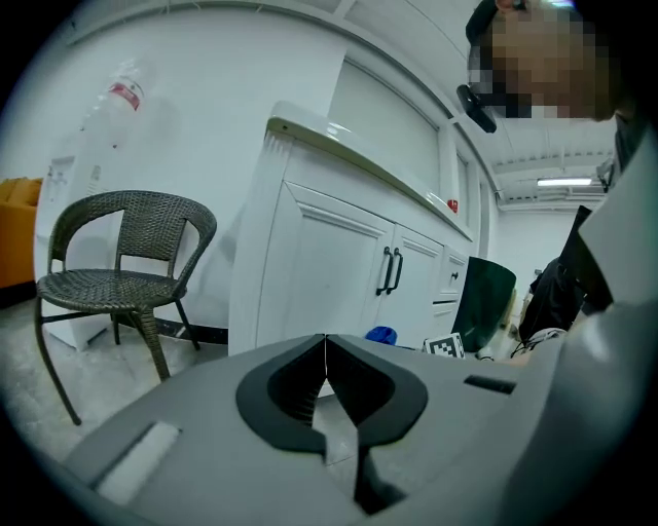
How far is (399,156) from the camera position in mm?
1237

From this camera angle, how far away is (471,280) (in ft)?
2.581

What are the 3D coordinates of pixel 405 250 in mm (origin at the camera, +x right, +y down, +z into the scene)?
(226, -27, 421)

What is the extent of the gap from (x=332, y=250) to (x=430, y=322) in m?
0.545

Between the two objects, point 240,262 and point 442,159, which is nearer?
point 240,262

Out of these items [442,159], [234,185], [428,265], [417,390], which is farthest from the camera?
[442,159]

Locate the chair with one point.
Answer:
(118, 277)

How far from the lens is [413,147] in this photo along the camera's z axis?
1.334m

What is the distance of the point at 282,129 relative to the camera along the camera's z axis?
230 millimetres

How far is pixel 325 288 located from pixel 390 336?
203 mm

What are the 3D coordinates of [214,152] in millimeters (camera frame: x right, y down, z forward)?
(-548, -522, 565)

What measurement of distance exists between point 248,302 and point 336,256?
0.635 feet

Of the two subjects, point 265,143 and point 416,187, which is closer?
point 265,143

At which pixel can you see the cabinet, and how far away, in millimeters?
(338, 267), 329 millimeters

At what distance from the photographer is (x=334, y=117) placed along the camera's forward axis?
3.056ft

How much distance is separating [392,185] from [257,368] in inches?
17.49

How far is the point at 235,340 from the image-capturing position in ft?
0.808

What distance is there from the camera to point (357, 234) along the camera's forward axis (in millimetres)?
341

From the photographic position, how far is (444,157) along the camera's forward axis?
1.534 meters
